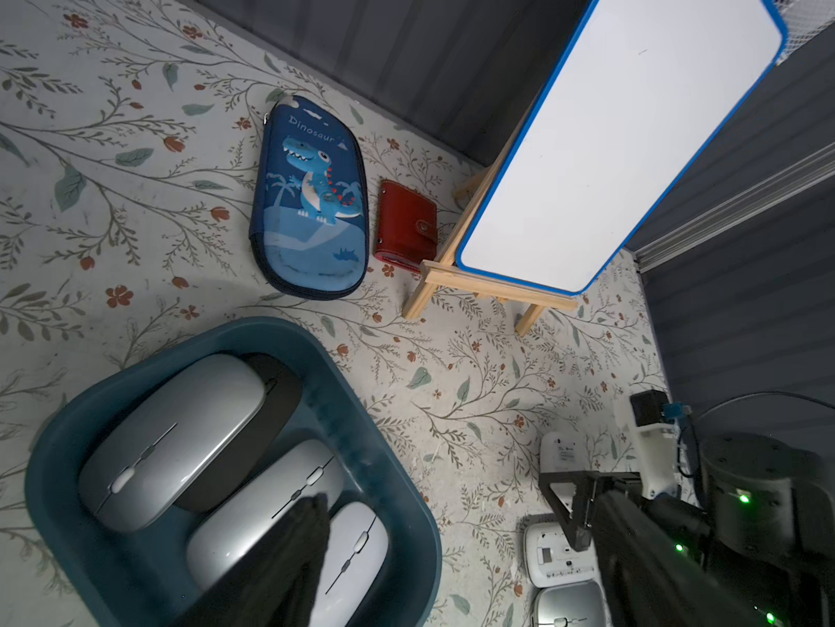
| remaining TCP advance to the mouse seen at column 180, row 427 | 0.11 metres |
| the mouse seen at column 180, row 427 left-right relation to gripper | Left |
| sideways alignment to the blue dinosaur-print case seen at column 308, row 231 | Left 0.14 metres |
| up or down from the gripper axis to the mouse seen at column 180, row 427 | Down |
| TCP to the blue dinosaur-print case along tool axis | 0.27 metres |
